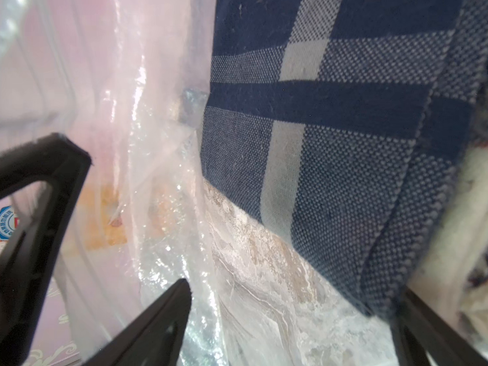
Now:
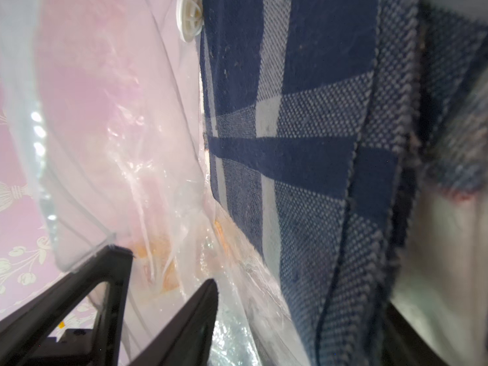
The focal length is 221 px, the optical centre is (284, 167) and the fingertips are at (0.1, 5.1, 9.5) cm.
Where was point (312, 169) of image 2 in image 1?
[370, 112]
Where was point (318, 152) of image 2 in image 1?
[379, 96]
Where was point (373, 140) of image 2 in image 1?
[448, 90]
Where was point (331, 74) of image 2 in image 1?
[401, 26]
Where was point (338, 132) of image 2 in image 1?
[407, 79]
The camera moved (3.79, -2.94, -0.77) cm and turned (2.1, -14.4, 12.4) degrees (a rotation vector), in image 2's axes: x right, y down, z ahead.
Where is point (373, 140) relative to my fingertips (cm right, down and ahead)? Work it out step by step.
Match in image 1: (448, 90)
Lens distortion: small
With the camera's turn undone = (448, 90) rotated by (-2.1, 14.4, -12.4) degrees = (524, 33)
Parallax in x = 524 - 373 = 151 px
Pixels from centre = 524 - 284 = 240 px
Depth = (focal length * move right - pixels from centre * move ahead) / parallax = (221 * 3.79 - 240 * (-0.77)) / 151 = (837.59 - (-184.8)) / 151 = 1022.39 / 151 = 6.8 cm
Right of the camera = (x - centre x) * depth / focal length = (373 - 284) * 6.8 / 221 = 2.7 cm
Down from the camera = (y - centre y) * depth / focal length = (140 - 167) * 6.8 / 221 = -0.8 cm
From the fingertips = (right, down, depth) - fingertips = (2.7, -0.8, 6.8) - (0.1, 5.1, 9.5) = (2.6, -5.9, -2.7) cm
Would closing now pinch that exact spot? no
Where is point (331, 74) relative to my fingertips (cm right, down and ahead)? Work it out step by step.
Match in image 1: (401, 26)
Lens distortion: small
With the camera's turn undone = (401, 26) rotated by (-2.1, 14.4, -12.4) degrees = (439, -16)
Parallax in x = 439 - 331 = 108 px
Pixels from centre = 439 - 284 = 155 px
Depth = (focal length * move right - pixels from centre * move ahead) / parallax = (221 * 3.79 - 155 * (-0.77)) / 108 = (837.59 - (-119.35)) / 108 = 956.94 / 108 = 8.9 cm
Right of the camera: about 1.9 cm
Down from the camera: about -3.5 cm
From the fingertips = (right, down, depth) - fingertips = (1.9, -3.5, 8.9) - (0.1, 5.1, 9.5) = (1.8, -8.6, -0.6) cm
Would closing now pinch that exact spot? no
